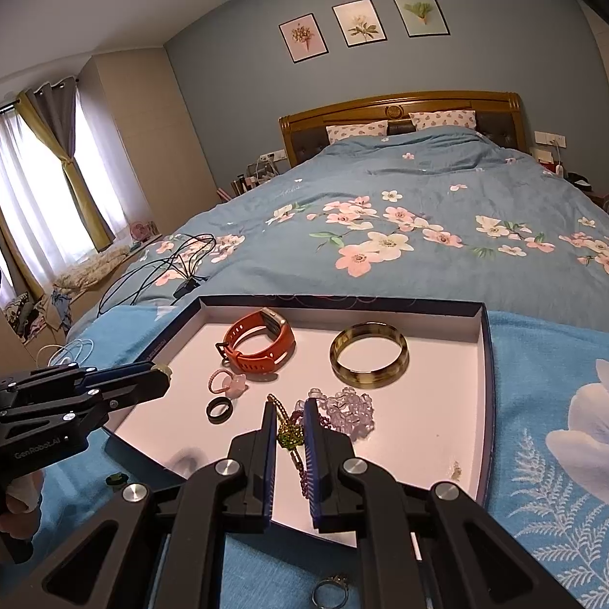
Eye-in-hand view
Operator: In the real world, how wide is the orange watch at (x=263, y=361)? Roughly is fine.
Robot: about 0.06 m
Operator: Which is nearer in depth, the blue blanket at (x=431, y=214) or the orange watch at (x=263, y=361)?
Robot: the orange watch
